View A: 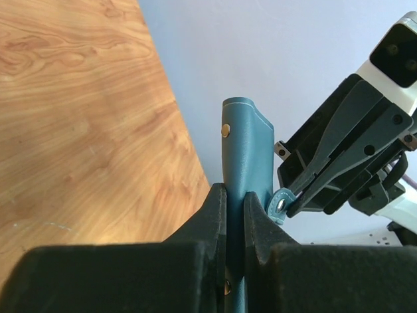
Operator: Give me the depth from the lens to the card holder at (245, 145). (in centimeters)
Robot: 13.6 cm
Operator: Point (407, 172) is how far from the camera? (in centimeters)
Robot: 73.6 cm
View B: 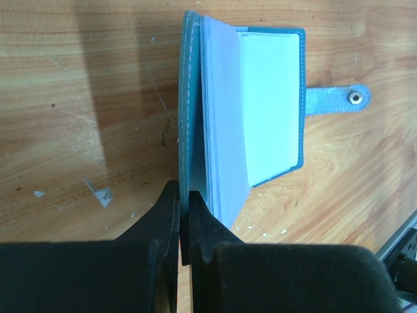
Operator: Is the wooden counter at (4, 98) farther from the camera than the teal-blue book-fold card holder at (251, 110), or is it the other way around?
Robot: the teal-blue book-fold card holder
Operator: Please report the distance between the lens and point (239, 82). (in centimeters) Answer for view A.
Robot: 69.8 cm
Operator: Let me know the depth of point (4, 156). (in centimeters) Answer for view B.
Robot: 10.4 cm
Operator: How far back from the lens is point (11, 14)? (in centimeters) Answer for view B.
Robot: 9.8 cm
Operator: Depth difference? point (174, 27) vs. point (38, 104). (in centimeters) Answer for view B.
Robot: 3.5 cm
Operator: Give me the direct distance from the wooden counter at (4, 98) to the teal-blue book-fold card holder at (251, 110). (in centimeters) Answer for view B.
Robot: 13.2 cm
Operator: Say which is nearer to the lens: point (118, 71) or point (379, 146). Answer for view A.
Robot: point (379, 146)
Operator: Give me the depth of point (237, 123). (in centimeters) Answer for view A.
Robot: 13.7 cm
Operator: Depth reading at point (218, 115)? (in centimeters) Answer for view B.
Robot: 11.6 cm
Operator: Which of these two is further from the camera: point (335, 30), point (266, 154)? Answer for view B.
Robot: point (335, 30)
